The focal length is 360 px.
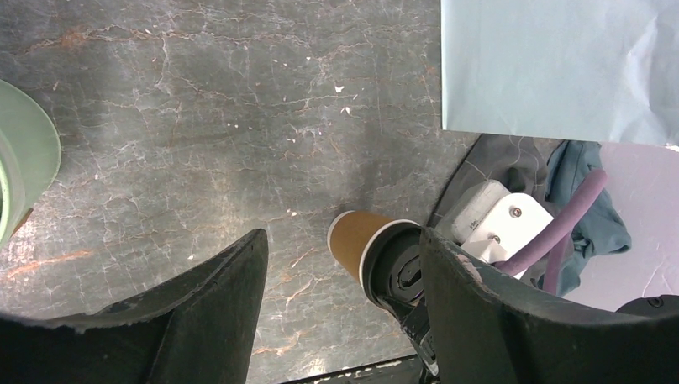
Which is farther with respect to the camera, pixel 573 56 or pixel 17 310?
pixel 573 56

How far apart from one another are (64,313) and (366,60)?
14.73 inches

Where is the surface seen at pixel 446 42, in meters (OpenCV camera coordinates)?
(0.134, -0.187, 0.449)

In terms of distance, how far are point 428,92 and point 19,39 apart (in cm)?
39.4

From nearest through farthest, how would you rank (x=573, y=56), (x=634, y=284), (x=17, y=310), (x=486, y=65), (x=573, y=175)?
(x=17, y=310) < (x=573, y=56) < (x=486, y=65) < (x=573, y=175) < (x=634, y=284)

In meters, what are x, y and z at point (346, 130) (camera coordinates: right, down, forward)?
(0.008, -0.069, 0.410)

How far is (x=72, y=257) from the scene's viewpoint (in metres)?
0.301

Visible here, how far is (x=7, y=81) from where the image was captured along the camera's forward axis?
0.260m

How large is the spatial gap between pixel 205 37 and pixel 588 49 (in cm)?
33.9

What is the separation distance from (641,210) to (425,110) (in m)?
0.529

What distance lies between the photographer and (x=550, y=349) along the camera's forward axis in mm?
54

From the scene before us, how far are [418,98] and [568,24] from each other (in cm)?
17.4

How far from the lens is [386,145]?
0.443 meters

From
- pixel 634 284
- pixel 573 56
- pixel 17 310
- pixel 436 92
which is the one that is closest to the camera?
pixel 17 310

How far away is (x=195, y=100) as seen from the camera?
0.324m

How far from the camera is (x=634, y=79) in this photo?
29.3cm

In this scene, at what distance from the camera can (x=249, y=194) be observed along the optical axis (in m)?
0.367

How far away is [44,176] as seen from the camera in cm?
26.6

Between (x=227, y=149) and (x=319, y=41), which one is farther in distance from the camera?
(x=319, y=41)

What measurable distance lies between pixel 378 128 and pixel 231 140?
173 mm

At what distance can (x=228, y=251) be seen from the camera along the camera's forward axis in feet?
0.386

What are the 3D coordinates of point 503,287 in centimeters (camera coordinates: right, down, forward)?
(4.0, 2.3, 8.7)

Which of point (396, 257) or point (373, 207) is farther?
point (373, 207)
